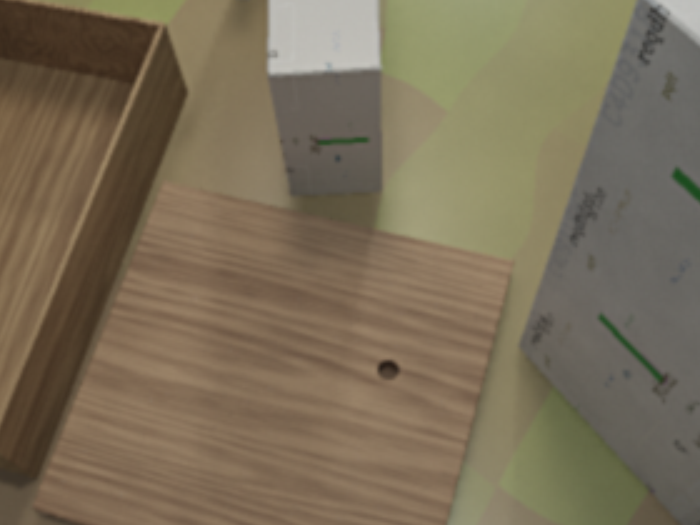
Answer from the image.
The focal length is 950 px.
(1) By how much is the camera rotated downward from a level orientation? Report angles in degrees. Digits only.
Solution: 64
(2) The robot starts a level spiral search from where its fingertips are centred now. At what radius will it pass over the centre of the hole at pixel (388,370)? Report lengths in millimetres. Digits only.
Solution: 129
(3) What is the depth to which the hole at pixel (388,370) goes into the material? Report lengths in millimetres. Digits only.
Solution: 10
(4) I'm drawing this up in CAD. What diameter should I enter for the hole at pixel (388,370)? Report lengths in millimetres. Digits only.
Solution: 9
